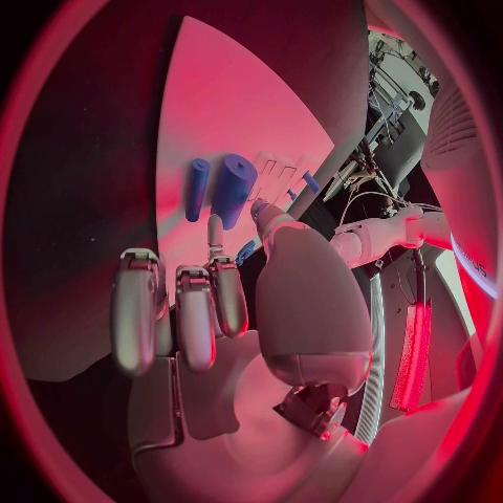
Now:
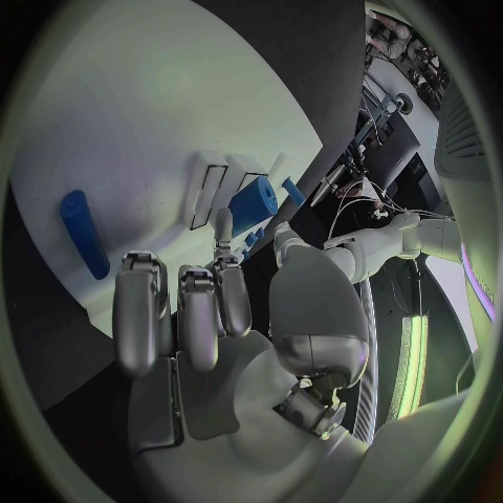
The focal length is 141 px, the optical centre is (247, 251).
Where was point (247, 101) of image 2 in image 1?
[288, 123]
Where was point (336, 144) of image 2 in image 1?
[346, 143]
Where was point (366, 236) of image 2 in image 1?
[372, 224]
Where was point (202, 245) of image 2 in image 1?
[244, 218]
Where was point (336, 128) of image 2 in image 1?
[346, 130]
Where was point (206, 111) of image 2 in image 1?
[269, 129]
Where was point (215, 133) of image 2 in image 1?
[270, 141]
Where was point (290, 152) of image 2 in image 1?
[309, 152]
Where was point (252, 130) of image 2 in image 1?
[288, 139]
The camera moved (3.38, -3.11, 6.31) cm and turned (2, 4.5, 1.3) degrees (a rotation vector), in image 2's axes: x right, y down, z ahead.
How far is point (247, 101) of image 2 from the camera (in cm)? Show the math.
Match in image 1: (288, 123)
Lens distortion: too large to triangulate
Estimated depth ≈ 7.6 cm
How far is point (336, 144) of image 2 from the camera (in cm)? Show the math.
Match in image 1: (346, 143)
Lens distortion: too large to triangulate
Estimated depth ≈ 32.7 cm
